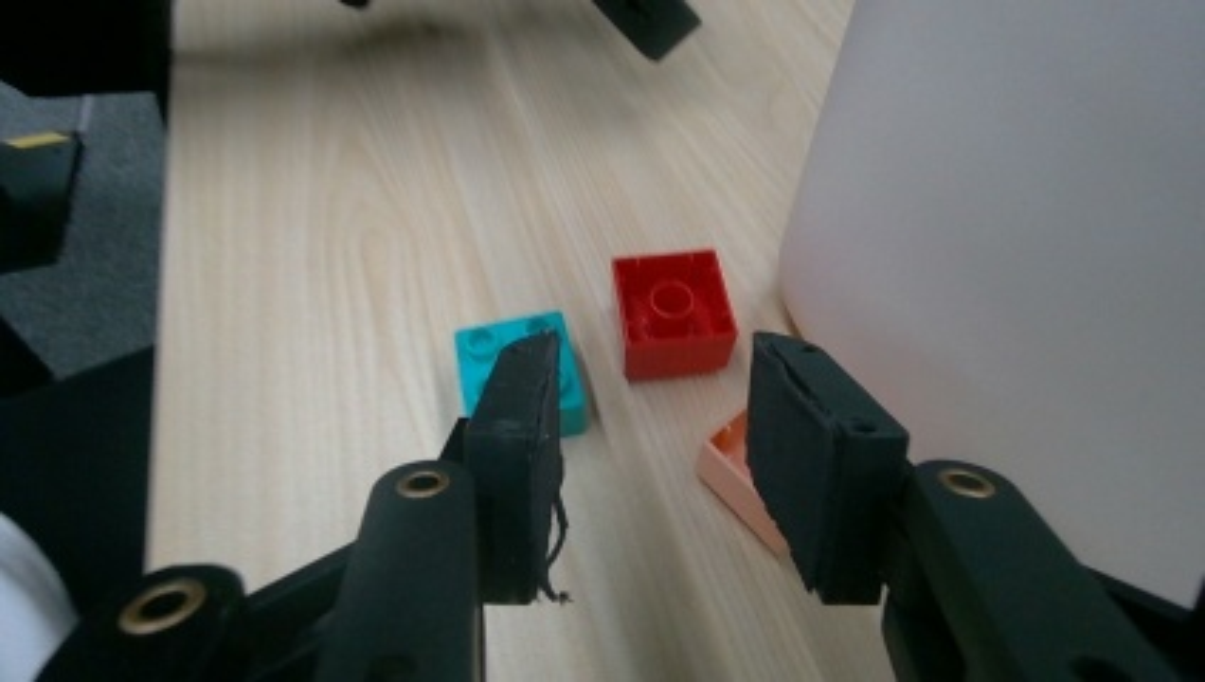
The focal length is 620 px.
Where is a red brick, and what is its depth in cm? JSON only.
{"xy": [674, 316], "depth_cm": 17.5}
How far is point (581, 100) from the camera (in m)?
0.259
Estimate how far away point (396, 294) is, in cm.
20.6
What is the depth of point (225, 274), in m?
0.210
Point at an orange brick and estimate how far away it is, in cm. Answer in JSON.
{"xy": [731, 470], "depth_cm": 14.9}
